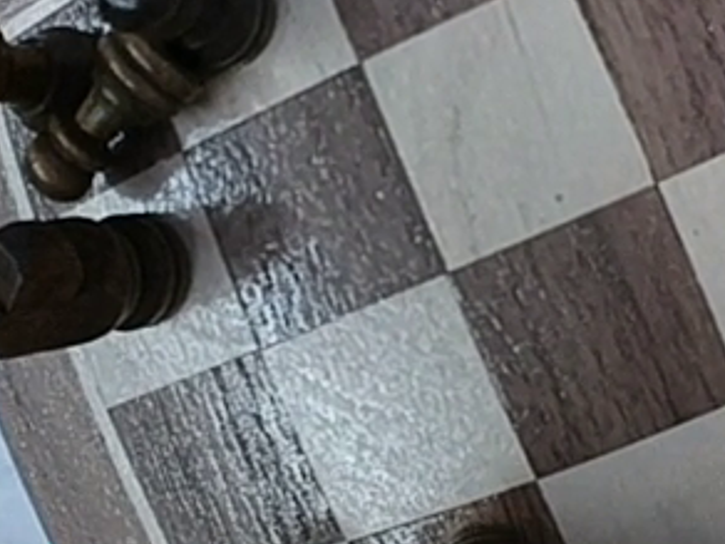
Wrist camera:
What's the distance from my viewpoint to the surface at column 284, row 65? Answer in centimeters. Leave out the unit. 11.5
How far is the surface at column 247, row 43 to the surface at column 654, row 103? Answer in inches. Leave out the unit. 2.2
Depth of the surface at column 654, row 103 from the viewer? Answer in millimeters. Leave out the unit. 101
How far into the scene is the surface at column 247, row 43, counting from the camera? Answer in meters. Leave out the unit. 0.112
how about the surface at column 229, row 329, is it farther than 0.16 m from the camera No
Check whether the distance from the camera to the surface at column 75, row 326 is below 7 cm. No
